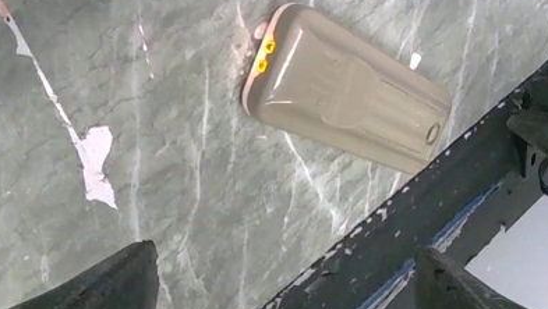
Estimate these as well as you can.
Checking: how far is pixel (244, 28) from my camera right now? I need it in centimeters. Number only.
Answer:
23.9
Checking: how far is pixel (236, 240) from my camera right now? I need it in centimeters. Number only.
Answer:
27.6
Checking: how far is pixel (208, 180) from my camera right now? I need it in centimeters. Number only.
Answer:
25.3
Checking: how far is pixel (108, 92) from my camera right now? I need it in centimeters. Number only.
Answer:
21.1
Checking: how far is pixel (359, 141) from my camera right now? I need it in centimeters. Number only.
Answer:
27.6
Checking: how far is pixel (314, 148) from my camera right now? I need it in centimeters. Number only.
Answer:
28.8
